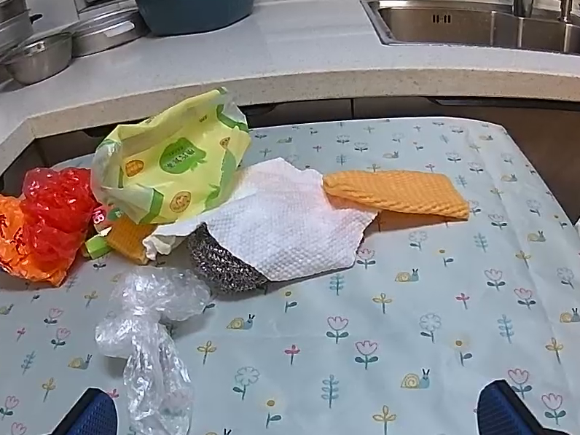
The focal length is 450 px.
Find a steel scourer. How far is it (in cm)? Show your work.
Pixel: (223, 267)
Endpoints: (187, 237), (249, 291)
Apparent span = sqrt((249 - 187)**2 + (291 - 237)**2) = 82 px
Actual span ~ 6.4 cm
Distance from the camera = focal length * actual span / apparent span = 450 * 6.4 / 82 = 35.1 cm
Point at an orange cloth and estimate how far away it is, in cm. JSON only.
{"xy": [394, 194], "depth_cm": 39.3}
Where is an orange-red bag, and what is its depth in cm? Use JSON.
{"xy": [35, 226], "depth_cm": 36.5}
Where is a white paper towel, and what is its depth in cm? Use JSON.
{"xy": [288, 228], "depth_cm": 35.6}
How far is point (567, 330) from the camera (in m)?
0.29
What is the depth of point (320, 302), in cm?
34.3
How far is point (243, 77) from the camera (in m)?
0.56
